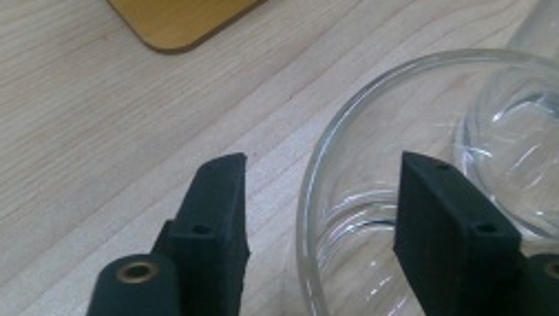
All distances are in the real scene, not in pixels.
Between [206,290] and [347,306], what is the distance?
8.2cm

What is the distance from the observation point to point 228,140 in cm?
17.0

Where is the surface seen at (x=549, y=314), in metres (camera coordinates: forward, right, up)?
(0.062, 0.035, -0.020)

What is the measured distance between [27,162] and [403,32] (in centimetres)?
14.7

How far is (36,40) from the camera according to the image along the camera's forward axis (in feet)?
0.58

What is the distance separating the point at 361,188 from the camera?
0.17 metres

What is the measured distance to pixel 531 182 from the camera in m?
0.16

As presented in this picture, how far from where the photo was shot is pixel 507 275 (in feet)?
0.24

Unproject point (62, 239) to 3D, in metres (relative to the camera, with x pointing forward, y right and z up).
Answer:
(0.153, -0.070, -0.026)

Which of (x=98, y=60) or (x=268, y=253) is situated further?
(x=98, y=60)

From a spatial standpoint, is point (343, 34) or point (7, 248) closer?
point (7, 248)

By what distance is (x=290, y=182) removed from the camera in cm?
16.6

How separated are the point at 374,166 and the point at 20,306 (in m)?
0.12

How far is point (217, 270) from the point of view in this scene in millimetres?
74

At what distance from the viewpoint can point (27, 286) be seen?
14.7 centimetres

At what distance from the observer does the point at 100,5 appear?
0.607ft

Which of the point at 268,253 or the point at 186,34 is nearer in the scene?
the point at 268,253

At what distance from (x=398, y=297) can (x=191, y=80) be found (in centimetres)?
10.4

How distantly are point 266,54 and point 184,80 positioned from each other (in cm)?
3.3

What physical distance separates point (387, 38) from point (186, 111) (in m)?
0.08

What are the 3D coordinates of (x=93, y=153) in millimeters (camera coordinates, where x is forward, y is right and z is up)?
(164, -64, 2)
